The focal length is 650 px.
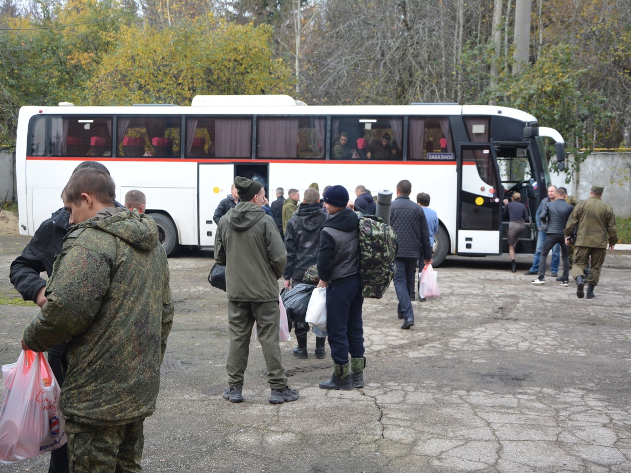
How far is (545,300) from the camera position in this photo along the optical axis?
1019 cm

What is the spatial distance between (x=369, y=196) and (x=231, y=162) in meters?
4.51

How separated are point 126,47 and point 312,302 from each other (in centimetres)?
1882

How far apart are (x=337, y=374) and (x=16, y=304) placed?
575 centimetres

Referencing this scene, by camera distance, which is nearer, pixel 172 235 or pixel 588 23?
pixel 172 235

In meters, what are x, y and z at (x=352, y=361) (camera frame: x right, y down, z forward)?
(0.33, 1.11, 5.77)

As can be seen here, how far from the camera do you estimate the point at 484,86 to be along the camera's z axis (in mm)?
20130

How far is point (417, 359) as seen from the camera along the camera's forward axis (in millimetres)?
6735

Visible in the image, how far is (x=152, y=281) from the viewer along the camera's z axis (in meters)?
2.78

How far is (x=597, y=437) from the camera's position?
4617 millimetres

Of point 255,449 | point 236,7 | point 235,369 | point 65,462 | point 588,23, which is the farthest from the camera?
point 236,7

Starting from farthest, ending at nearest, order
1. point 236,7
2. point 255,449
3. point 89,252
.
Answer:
point 236,7 > point 255,449 > point 89,252

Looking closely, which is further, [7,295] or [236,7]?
[236,7]

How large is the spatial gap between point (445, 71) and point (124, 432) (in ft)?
64.9

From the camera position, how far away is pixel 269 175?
14.7 m

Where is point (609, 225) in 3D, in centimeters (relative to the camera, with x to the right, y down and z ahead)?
(452, -17, 1002)

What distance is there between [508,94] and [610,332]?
33.6 ft

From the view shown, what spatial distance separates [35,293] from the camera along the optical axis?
10.3 ft

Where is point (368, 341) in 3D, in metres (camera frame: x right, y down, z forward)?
(0.61, 1.21, 7.50)

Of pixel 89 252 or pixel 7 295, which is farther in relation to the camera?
pixel 7 295

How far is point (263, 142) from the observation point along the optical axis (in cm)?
1481

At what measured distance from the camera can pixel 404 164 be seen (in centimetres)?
1423

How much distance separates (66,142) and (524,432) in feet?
43.8
